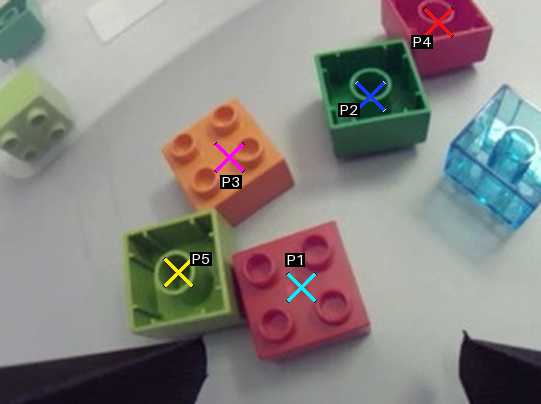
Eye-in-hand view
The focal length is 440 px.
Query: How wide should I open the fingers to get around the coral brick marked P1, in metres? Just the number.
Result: 0.031
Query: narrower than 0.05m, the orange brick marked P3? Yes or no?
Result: Yes
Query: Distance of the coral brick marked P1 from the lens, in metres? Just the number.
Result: 0.120
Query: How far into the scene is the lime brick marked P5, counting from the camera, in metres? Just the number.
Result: 0.130
